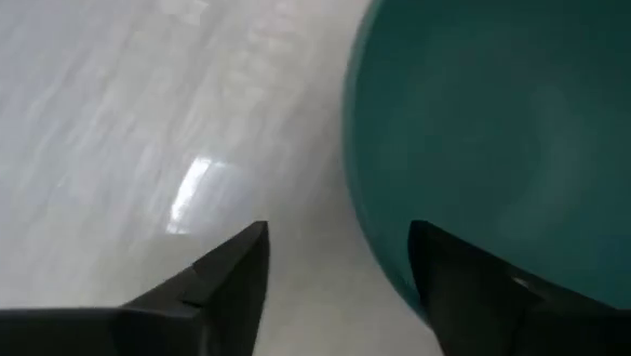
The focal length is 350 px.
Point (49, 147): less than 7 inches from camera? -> yes
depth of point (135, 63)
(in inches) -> 5.5
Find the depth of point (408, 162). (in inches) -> 5.8
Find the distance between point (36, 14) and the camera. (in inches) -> 5.2
